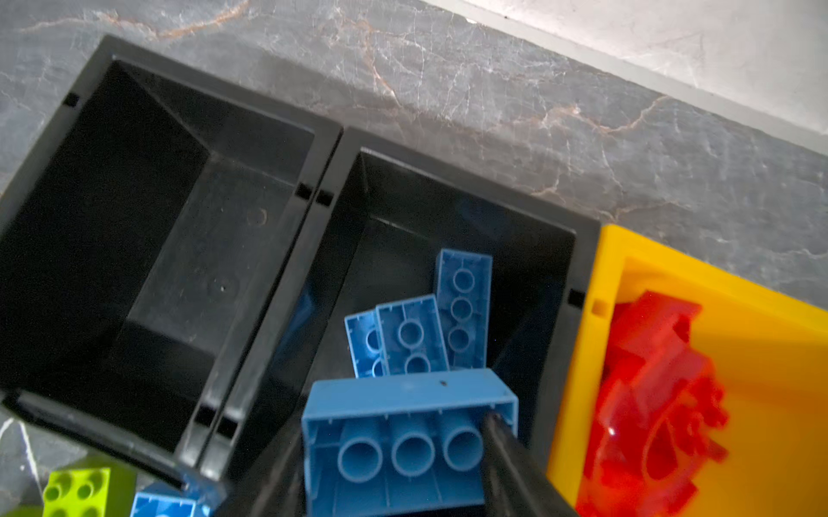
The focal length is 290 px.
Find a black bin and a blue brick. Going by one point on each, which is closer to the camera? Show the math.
Black bin: at (156, 200), depth ≈ 17.8 cm
Blue brick: at (389, 431), depth ≈ 8.6 cm
Depths: 8.6 < 17.8
Answer: blue brick
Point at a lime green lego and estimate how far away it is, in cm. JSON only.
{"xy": [90, 492], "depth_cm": 15.3}
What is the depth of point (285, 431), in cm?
7.8
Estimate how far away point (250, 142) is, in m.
0.168
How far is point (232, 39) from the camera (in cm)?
23.0
